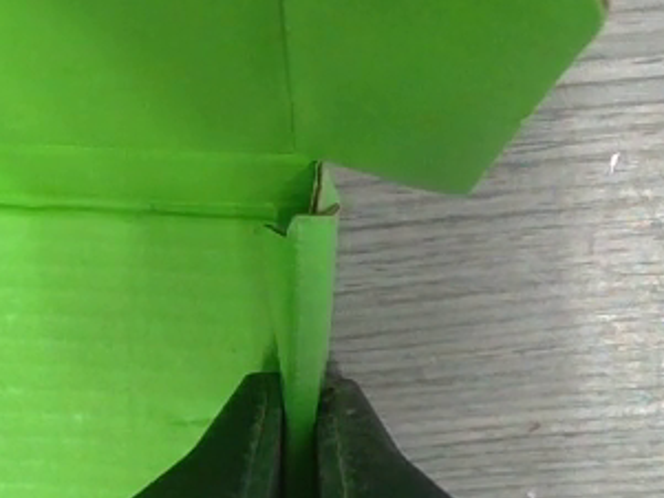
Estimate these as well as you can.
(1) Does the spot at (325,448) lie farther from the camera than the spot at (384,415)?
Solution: no
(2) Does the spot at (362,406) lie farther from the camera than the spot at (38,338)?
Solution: no
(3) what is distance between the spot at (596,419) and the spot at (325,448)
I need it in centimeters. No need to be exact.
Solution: 6 cm
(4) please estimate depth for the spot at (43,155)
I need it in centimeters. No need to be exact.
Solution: 13 cm
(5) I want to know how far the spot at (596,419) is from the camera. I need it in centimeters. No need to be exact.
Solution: 15 cm
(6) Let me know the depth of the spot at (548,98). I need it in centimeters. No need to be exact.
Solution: 15 cm
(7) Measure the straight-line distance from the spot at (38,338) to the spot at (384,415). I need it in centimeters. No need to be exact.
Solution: 6 cm
